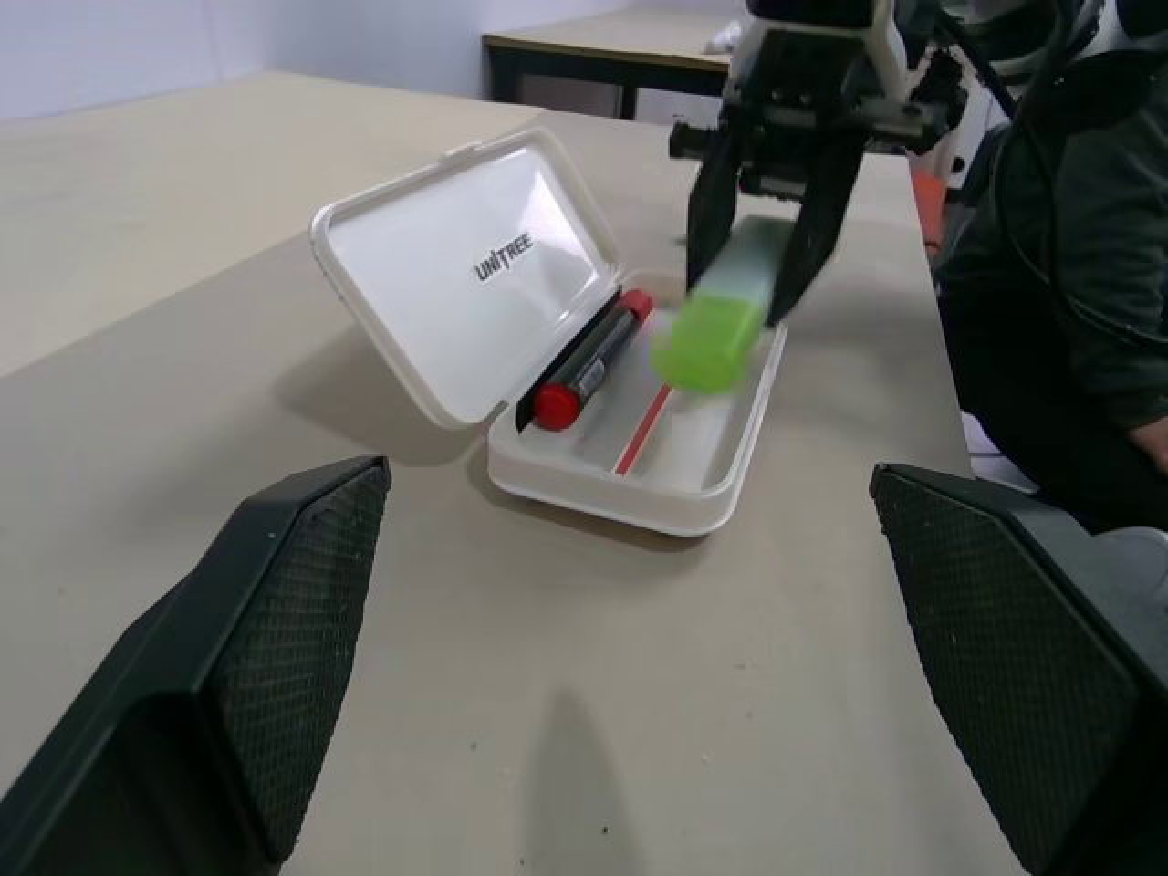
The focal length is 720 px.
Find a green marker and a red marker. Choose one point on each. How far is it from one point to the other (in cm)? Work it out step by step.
Green marker: pixel (712, 322), depth ≈ 24.7 cm
Red marker: pixel (588, 367), depth ≈ 28.4 cm
Gap in the image plane ≈ 4.4 cm
Depth gap = 28.4 − 24.7 = 3.7 cm
Distance = √(gap in the image plane² + depth gap²) = √(4.4² + 3.7²) = 5.7 cm
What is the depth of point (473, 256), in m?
0.289
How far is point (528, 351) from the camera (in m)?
0.302
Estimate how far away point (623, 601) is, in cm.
21.8
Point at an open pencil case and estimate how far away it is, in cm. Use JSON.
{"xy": [630, 448], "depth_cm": 27.1}
